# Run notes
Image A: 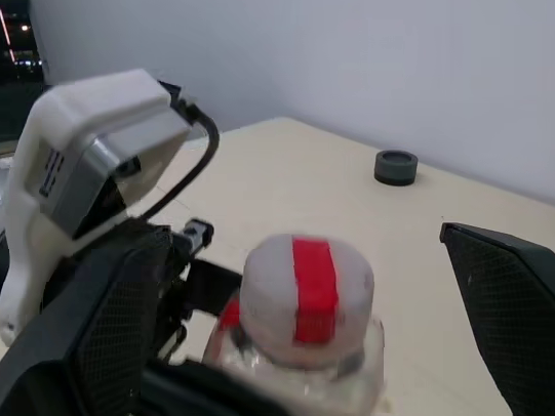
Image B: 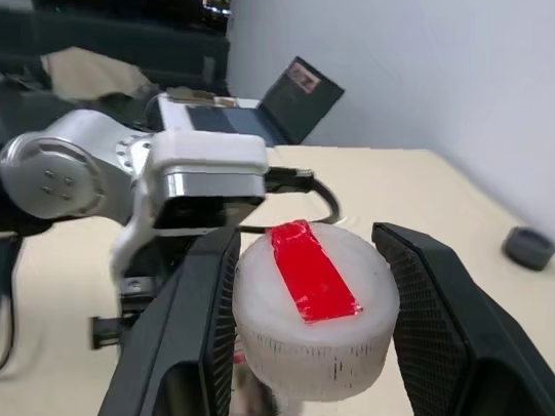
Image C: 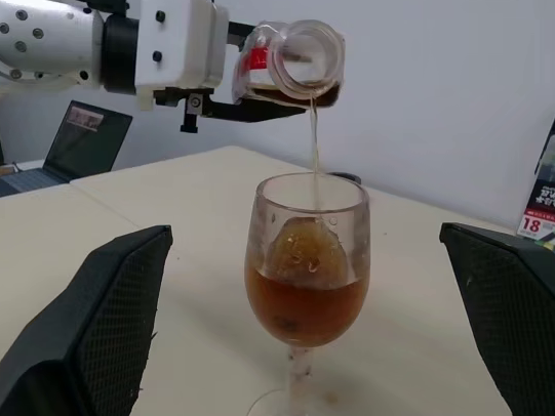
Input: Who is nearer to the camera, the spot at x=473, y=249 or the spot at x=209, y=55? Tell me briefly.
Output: The spot at x=473, y=249, it seems.
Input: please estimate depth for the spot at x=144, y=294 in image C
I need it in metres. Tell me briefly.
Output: It's 0.083 metres away.
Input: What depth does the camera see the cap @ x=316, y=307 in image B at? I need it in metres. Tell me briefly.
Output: That's 0.077 metres.
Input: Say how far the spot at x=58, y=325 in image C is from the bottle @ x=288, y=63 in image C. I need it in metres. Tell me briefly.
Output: Approximately 0.175 metres.
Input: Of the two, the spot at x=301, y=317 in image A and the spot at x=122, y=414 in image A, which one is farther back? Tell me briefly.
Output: the spot at x=301, y=317 in image A
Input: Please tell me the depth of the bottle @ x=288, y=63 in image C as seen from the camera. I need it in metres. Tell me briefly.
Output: The depth is 0.205 metres.
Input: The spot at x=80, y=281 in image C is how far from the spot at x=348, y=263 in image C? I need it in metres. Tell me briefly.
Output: It comes to 0.160 metres.
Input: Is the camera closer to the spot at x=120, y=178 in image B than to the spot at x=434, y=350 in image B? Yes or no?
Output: no
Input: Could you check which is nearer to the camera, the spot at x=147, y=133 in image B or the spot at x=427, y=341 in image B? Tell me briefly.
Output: the spot at x=427, y=341 in image B
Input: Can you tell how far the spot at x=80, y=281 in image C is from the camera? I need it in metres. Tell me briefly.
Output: Looks like 0.070 metres.
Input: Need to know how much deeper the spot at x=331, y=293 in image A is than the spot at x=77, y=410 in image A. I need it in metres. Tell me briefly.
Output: 0.053 metres behind.
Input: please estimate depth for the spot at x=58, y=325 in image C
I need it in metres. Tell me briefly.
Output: Its depth is about 0.061 metres.
